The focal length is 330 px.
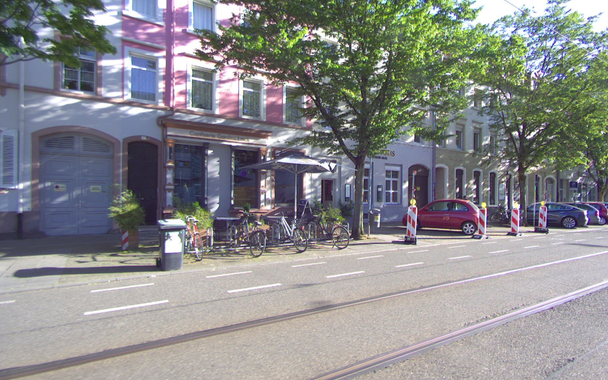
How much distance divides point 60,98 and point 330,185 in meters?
12.6

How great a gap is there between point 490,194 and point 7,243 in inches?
1140

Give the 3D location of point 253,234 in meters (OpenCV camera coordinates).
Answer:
(-1.40, 1.19, 9.14)

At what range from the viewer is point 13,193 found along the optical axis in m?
10.8

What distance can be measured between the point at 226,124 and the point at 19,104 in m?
6.96

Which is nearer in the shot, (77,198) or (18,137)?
(18,137)

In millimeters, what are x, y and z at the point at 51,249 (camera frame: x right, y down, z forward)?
(-7072, 1605, 9231)

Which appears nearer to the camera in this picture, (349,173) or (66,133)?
(66,133)

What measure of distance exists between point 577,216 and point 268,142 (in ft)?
60.3

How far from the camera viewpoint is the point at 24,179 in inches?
432

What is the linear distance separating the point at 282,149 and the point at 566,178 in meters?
33.0

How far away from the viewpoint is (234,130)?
14450 mm

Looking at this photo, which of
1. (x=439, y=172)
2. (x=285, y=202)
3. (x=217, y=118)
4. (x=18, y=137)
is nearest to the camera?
(x=18, y=137)

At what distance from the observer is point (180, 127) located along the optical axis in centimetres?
1331

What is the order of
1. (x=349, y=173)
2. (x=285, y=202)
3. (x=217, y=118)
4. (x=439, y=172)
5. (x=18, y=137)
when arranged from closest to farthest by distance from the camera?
(x=18, y=137) < (x=217, y=118) < (x=285, y=202) < (x=349, y=173) < (x=439, y=172)

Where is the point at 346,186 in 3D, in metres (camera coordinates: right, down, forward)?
(2.35, -0.20, 18.12)

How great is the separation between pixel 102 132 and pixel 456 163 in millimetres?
21634

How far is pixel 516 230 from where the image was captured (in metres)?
15.0

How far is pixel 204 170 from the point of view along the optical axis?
13.9 m

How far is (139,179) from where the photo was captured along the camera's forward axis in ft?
42.2

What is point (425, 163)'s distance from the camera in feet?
71.4

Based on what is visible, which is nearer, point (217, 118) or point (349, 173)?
point (217, 118)

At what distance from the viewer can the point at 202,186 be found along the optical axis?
46.0 feet
